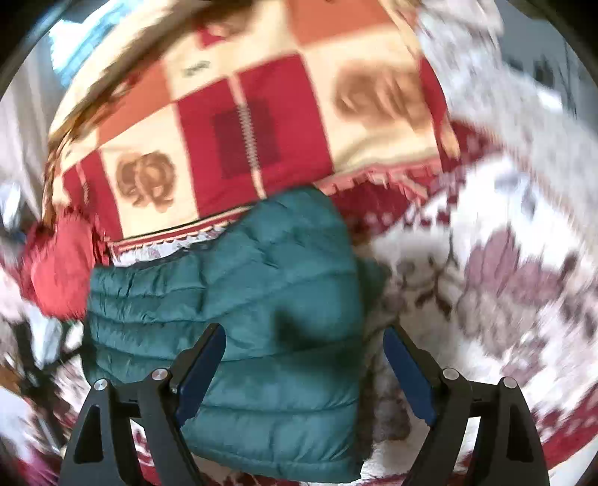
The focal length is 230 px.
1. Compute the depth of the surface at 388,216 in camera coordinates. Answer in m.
About 0.328 meters.
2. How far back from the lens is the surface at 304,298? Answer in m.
About 0.169 meters.
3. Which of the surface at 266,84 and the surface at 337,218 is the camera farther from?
The surface at 266,84.
